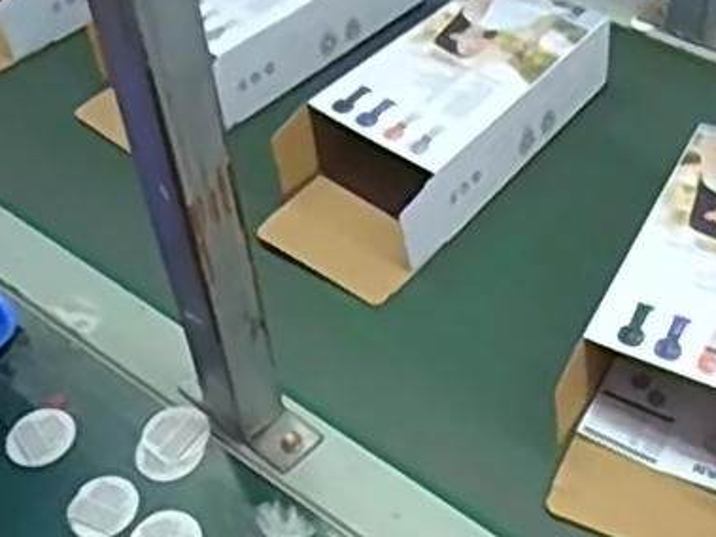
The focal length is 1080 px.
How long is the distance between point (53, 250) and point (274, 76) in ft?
0.64

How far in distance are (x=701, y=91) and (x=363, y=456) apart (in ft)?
1.18

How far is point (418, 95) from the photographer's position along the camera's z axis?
0.65 m

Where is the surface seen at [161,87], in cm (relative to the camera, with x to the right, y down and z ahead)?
(-7.0, -6.4, 39.7)

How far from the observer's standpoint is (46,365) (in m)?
0.59

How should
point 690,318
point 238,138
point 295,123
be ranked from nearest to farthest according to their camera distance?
point 690,318, point 295,123, point 238,138

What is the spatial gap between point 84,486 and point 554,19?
15.90 inches

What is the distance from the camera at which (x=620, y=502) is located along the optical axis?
1.671ft

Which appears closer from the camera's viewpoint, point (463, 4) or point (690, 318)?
point (690, 318)

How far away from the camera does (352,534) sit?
1.665 ft

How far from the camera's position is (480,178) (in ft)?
2.13

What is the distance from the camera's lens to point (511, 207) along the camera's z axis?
0.67m

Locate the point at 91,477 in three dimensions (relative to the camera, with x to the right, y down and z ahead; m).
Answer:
(-0.132, 0.104, 0.542)

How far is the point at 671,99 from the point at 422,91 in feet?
0.59

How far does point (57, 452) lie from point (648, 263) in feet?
1.03

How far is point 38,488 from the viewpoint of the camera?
54.4 centimetres

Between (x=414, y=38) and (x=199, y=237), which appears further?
(x=414, y=38)

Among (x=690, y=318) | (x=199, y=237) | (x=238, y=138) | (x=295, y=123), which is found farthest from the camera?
(x=238, y=138)

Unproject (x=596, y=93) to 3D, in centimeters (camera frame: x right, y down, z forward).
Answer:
(15.8, -11.6, 71.7)

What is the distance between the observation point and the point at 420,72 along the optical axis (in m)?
0.67

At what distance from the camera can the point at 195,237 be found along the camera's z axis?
453 mm

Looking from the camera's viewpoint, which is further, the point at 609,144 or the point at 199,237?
the point at 609,144

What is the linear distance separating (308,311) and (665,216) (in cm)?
20.1
